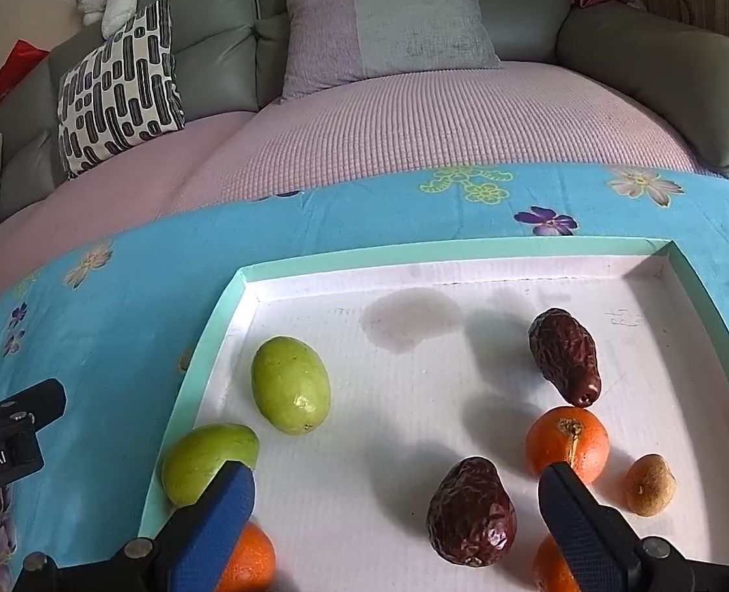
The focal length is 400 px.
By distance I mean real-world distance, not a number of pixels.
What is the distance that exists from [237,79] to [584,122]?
802mm

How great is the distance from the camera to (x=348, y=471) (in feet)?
0.565

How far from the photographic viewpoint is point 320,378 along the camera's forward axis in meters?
0.183

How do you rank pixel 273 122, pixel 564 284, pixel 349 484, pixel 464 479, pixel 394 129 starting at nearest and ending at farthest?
pixel 464 479, pixel 349 484, pixel 564 284, pixel 394 129, pixel 273 122

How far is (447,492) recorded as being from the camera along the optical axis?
0.132 metres

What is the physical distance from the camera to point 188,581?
0.061 metres

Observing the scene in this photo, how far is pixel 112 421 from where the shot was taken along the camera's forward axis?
230mm

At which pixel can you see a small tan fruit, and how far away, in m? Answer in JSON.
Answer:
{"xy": [648, 485], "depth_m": 0.116}

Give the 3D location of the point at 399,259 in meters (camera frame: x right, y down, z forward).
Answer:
(0.021, -0.023, 0.244)

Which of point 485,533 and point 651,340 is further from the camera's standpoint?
point 651,340

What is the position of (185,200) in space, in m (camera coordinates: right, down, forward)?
(-0.239, -0.134, 0.491)

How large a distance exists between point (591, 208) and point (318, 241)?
221 mm

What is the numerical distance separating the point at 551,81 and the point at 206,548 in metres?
0.699

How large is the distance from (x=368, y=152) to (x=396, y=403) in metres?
0.326

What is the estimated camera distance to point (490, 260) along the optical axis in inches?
9.26

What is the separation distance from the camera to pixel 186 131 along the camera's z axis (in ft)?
2.552

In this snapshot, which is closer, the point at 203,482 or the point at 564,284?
the point at 203,482

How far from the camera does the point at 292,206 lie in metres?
0.364
